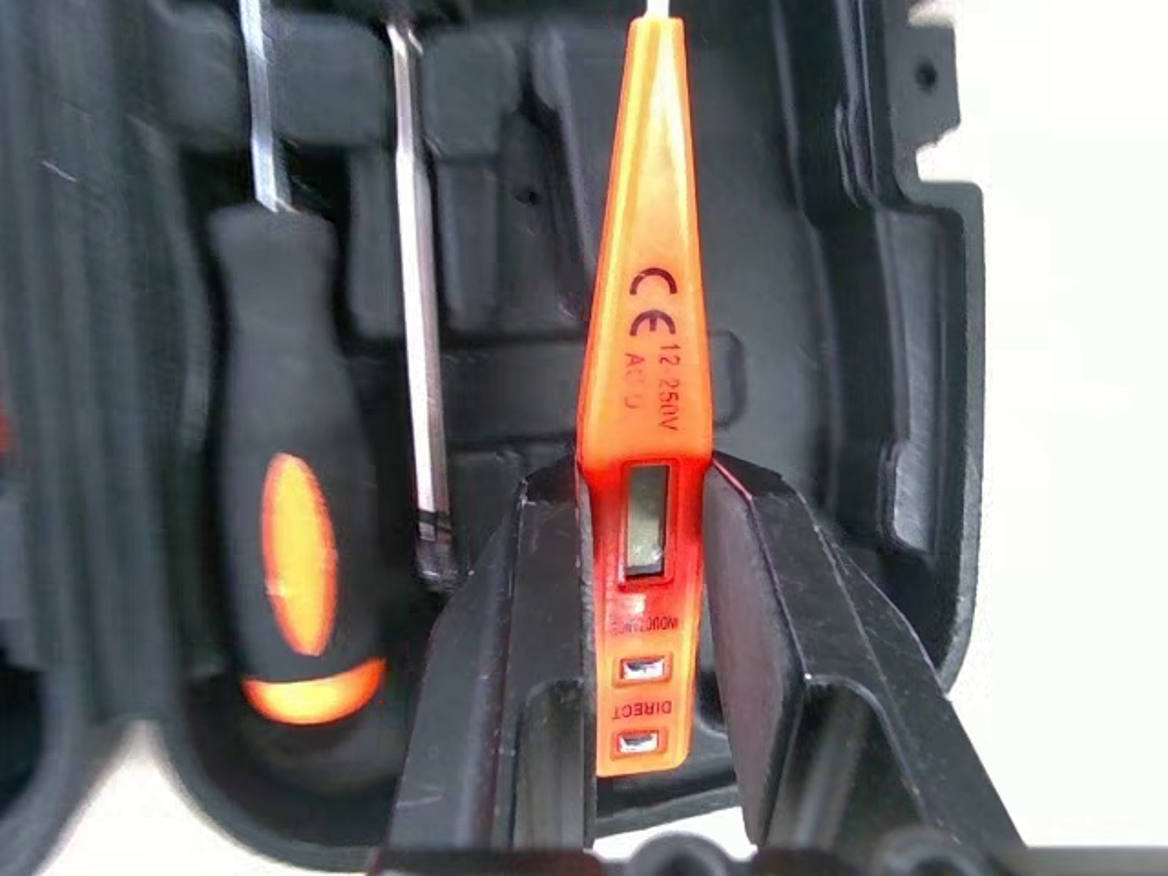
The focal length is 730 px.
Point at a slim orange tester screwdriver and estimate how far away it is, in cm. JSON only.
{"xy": [637, 384], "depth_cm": 8.6}
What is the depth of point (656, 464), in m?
0.09
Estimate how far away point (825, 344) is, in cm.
14.5
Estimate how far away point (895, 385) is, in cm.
13.2
